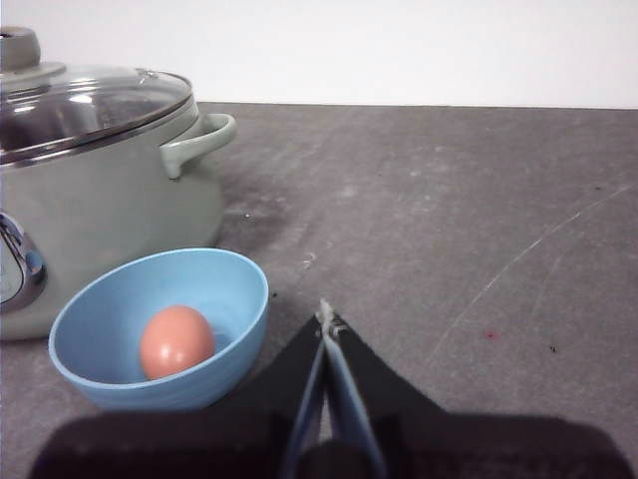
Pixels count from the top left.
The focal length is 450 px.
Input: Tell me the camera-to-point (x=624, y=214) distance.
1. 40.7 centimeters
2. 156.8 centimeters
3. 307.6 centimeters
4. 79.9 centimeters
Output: 1. 40.7 centimeters
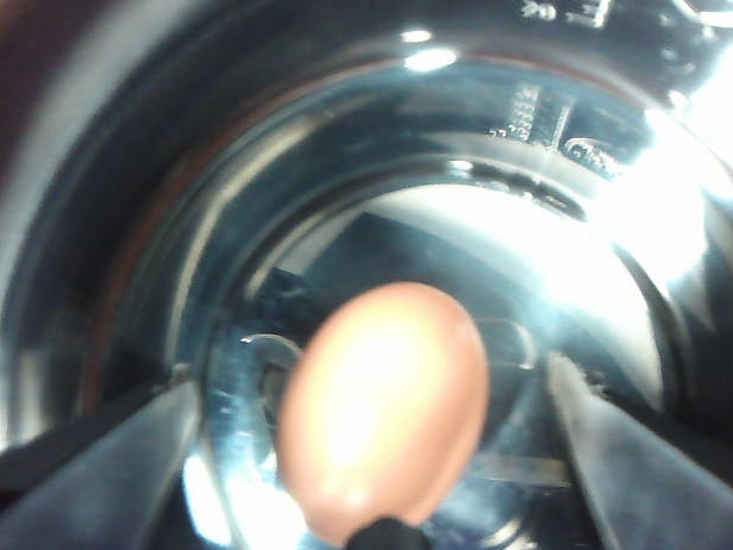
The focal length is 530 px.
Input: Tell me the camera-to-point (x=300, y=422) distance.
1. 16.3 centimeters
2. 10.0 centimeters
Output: 2. 10.0 centimeters
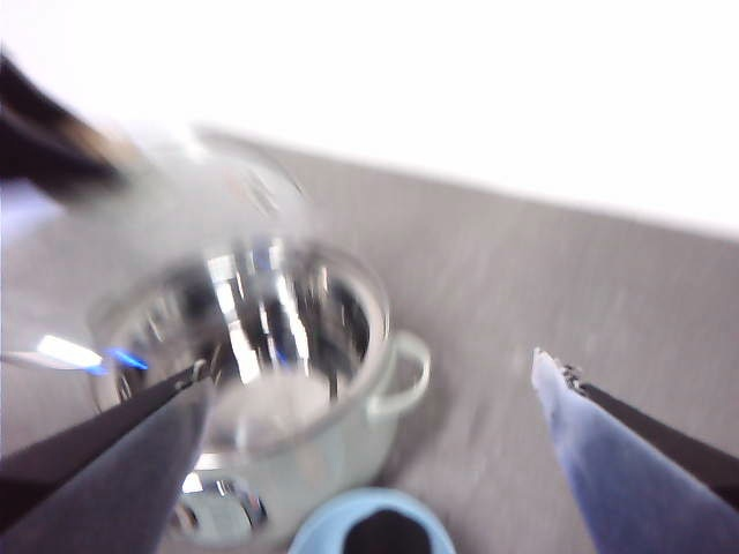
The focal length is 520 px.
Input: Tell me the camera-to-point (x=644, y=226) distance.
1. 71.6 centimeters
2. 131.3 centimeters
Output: 1. 71.6 centimeters
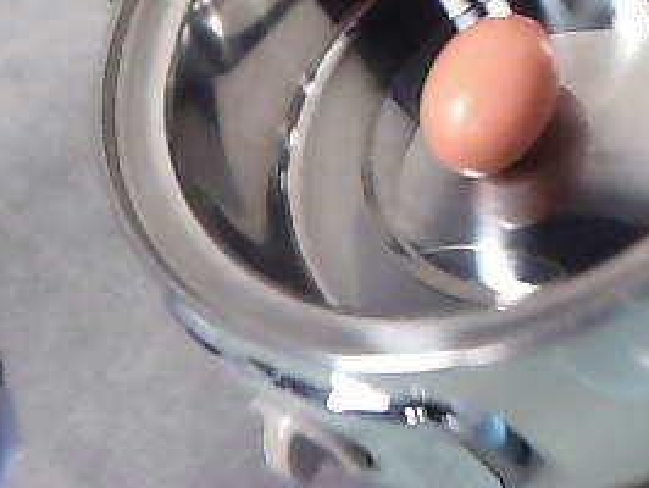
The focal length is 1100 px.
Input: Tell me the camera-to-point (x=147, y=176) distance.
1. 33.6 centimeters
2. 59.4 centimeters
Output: 1. 33.6 centimeters
